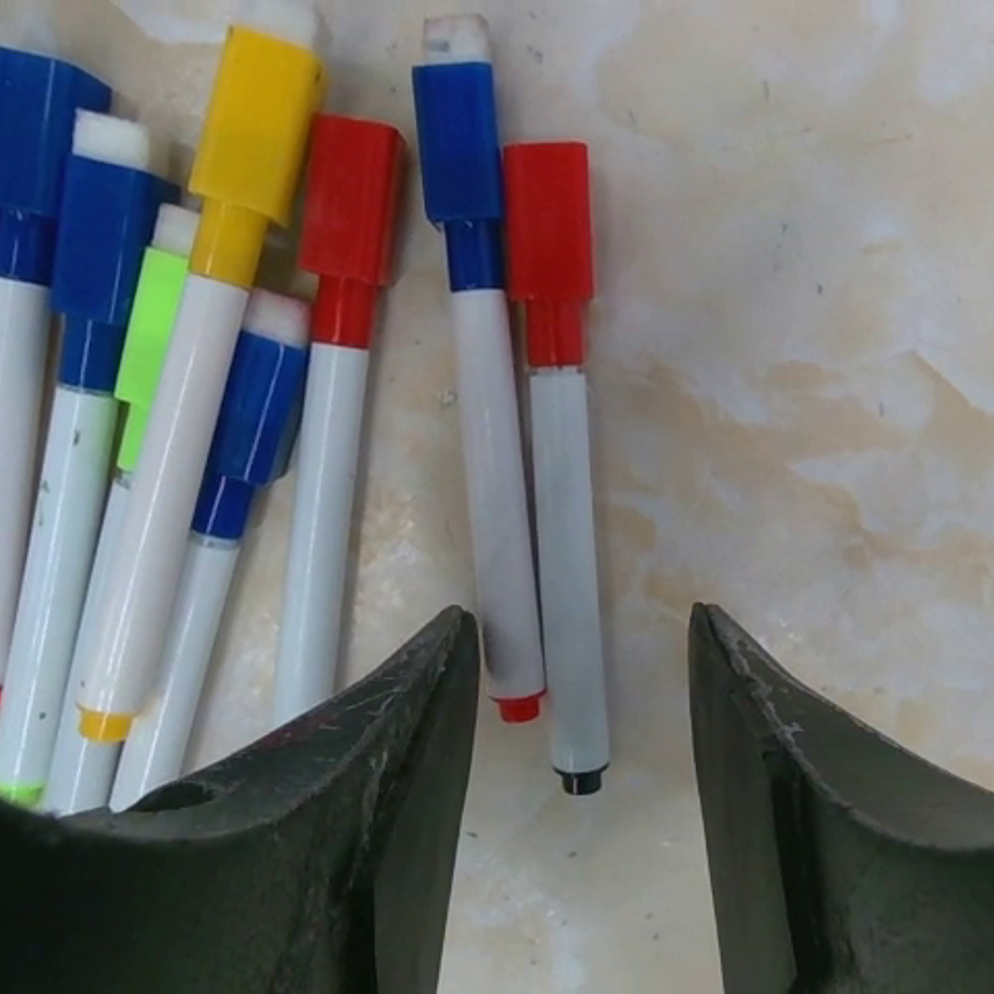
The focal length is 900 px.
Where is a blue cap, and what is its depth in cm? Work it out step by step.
Position in the image: (36, 88)
Endpoints: (8, 275), (53, 61)
Size in pixels = √((53 − 8)² + (275 − 61)²) = 219 px
Actual size ≈ 3.2 cm
Depth = focal length × actual size / size in pixels = 900 × 3.2 / 219 = 13.2 cm
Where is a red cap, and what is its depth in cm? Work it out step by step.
Position in the image: (543, 164)
Endpoints: (546, 144), (553, 365)
Size in pixels = √((553 − 546)² + (365 − 144)²) = 221 px
Actual size ≈ 3.3 cm
Depth = focal length × actual size / size in pixels = 900 × 3.3 / 221 = 13.4 cm
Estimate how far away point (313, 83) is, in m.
0.13
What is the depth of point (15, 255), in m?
0.14
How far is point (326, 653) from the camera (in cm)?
14.9
